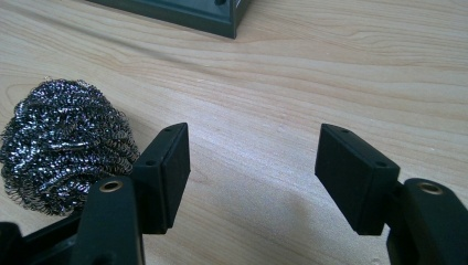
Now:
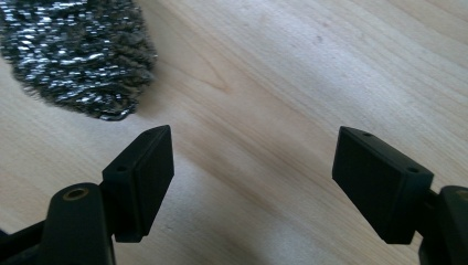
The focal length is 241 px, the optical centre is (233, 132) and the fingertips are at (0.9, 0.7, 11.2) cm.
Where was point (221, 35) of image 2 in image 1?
[195, 139]
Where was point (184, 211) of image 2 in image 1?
out of view
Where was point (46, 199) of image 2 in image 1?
out of view
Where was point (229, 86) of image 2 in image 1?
[208, 178]
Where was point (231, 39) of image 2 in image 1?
[205, 140]
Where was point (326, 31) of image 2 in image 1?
[285, 122]
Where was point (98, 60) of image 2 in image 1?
[84, 147]
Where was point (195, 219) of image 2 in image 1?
out of view
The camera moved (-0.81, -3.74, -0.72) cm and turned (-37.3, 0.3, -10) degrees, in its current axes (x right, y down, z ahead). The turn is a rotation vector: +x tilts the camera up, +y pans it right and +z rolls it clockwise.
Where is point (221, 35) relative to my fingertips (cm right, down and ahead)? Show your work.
Match in image 1: (195, 139)
Lens distortion: small
Without the rotation = (195, 139) rotated by (37.3, -0.3, 10) degrees = (200, -50)
Disparity in y = -50 - 35 = -85 px
Pixels from centre = -50 - 132 = -182 px
Depth = (focal length * move down - pixels from centre * move ahead) / disparity = (241 * (-3.74) - (-182) * (-0.72)) / (-85) = (-901.34 - 131.04) / (-85) = -1032.38 / (-85) = 12.1 cm
Right of the camera = (x - centre x) * depth / focal length = (221 - 233) * 12.1 / 241 = -0.6 cm
Down from the camera = (y - centre y) * depth / focal length = (35 - 132) * 12.1 / 241 = -4.9 cm
From the fingertips = (right, down, depth) - fingertips = (-0.6, -4.9, 12.1) - (0.9, 0.7, 11.2) = (-1.5, -5.6, 0.9) cm
Between the fingers? no
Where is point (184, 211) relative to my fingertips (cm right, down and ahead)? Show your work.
Match in image 1: out of view, so can't triangulate
Depth by eye ≈ 13.1 cm
Right of the camera = (x - centre x) * depth / focal length = (184 - 233) * 13.1 / 241 = -2.7 cm
Down from the camera = (y - centre y) * depth / focal length = (211 - 132) * 13.1 / 241 = 4.3 cm
From the fingertips = (right, down, depth) - fingertips = (-2.7, 4.3, 13.1) - (0.9, 0.7, 11.2) = (-3.6, 3.6, 1.9) cm
Between the fingers? no
